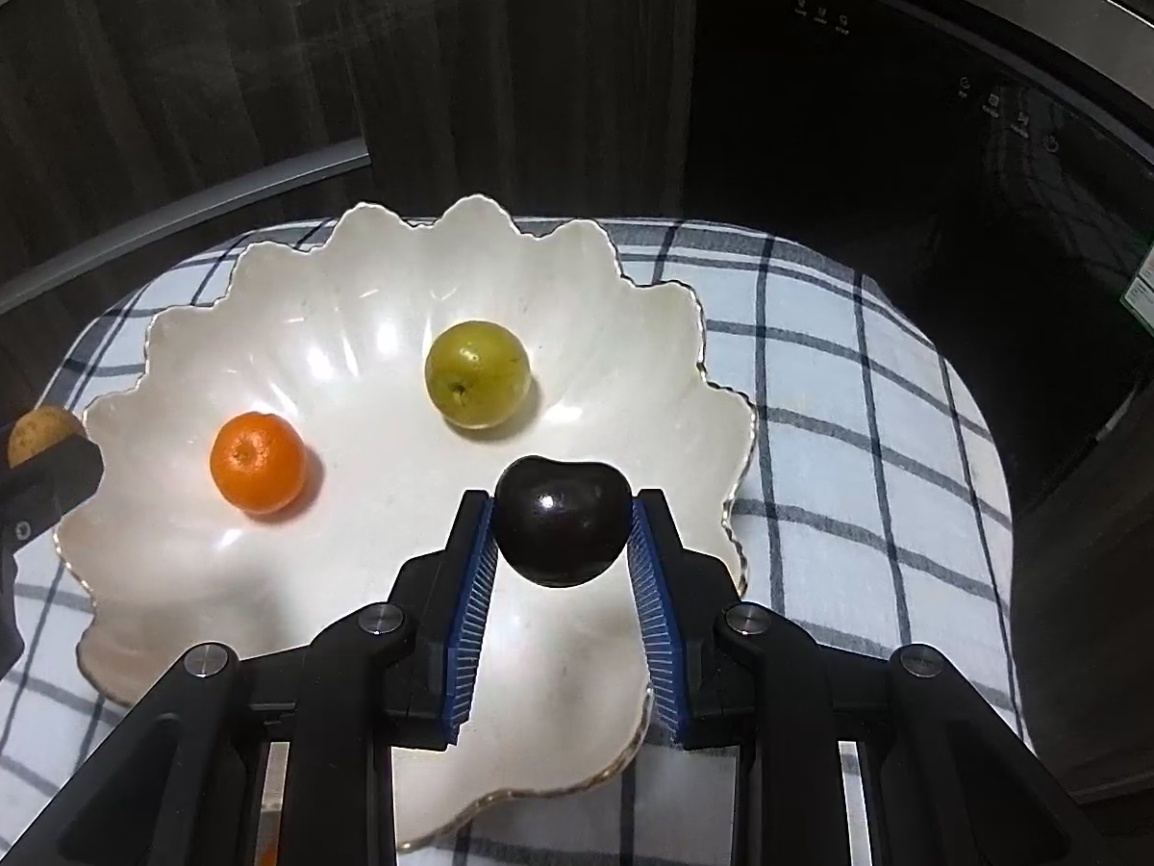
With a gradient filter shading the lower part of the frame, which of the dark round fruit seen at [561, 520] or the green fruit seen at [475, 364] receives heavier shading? the dark round fruit
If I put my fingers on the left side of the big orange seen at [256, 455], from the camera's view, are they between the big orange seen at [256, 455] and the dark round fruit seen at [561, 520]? no
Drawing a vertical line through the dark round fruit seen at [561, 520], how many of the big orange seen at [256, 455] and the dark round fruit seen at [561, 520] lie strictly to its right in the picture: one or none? none
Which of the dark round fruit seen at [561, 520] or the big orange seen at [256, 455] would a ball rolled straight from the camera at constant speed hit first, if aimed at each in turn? the dark round fruit
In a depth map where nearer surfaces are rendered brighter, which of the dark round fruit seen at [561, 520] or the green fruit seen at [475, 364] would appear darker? the green fruit
